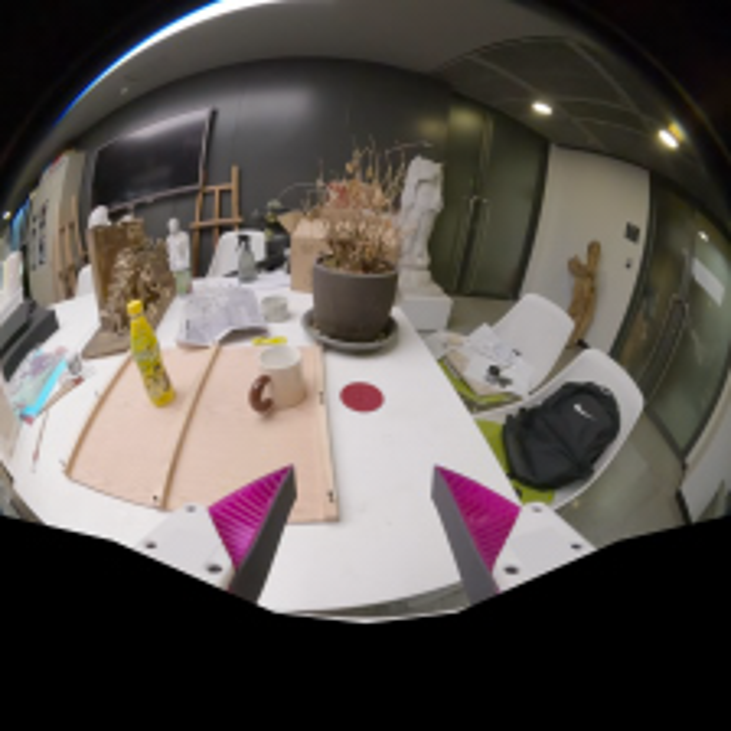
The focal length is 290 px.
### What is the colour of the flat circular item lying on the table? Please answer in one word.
Red

### Please tell me the depth of the tall yellow bottle near 148,354 as seen from the camera.
approximately 41.7 cm

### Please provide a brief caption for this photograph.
Gripper above a cluttered art-room table

### Is the big plant pot near 354,305 more distant from the camera than 200 cm?
no

### Please tell me the depth of the spot at pixel 308,292 as seen from the camera.
approximately 104.4 cm

### Which of the black bag near 556,432 and the wooden board near 181,442 is at the greater distance from the camera?
the black bag

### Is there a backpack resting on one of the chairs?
Yes, there is.

